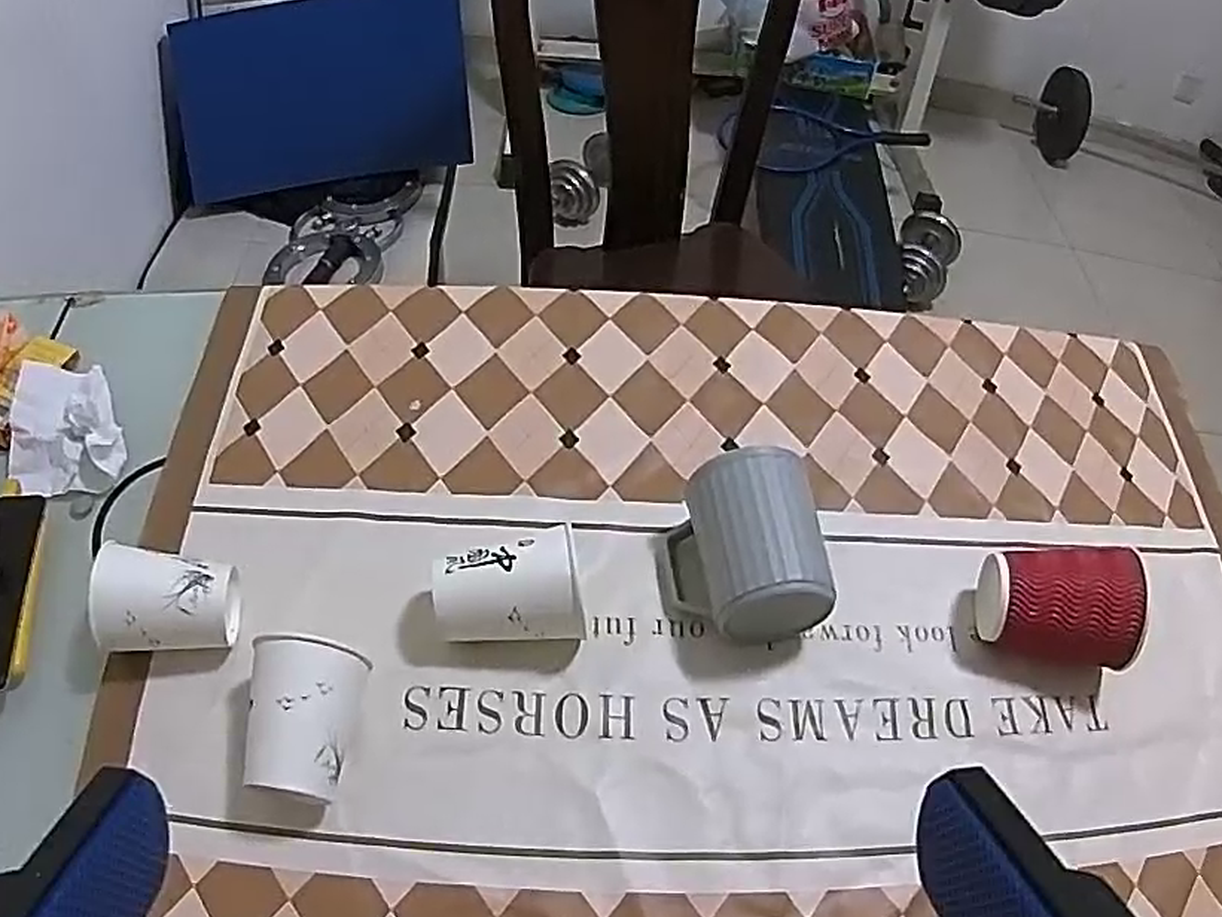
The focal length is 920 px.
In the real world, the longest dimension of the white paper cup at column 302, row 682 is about 8.9 centimetres.
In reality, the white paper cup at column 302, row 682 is 6.4 centimetres wide.
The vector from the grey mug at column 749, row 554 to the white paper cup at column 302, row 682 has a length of 26.8 centimetres.
